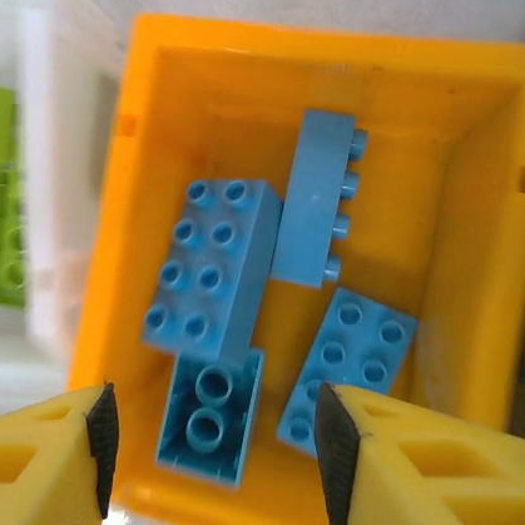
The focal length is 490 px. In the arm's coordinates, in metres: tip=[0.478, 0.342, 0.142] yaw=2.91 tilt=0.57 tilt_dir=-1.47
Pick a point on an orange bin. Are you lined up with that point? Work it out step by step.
Orange bin: at (113, 237)
Where the gripper would land: (262, 342)
Error right in the image ≈ -0.041 m
Error up in the image ≈ 0.037 m
Image right, in the arm's axes = (cos(yaw), sin(yaw)) = (cos(2.91), sin(2.91)) = (-0.973, 0.230)
Image up, in the arm's axes = (-sin(yaw), cos(yaw)) = (-0.230, -0.973)
Move = error right * image right + error up * image up = -0.041 * (-0.973, 0.230) + 0.037 * (-0.230, -0.973) = (0.031, -0.045) m
New position = tip + move = (0.478, 0.342) + (0.031, -0.045) = (0.509, 0.297) m
Length of the move = sqrt(0.031^2 + (-0.045)^2) = 0.055 m
Lined up (within 0.02 m)? 0.055 >= 0.02, so no
